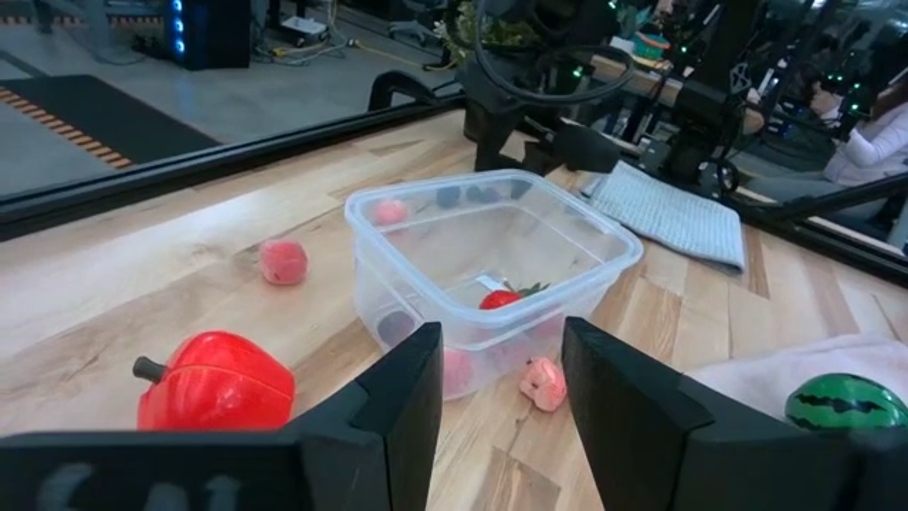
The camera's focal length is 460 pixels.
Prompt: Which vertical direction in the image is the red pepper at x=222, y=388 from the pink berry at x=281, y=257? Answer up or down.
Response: down

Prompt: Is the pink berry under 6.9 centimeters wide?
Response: yes

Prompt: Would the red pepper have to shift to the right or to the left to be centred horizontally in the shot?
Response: right

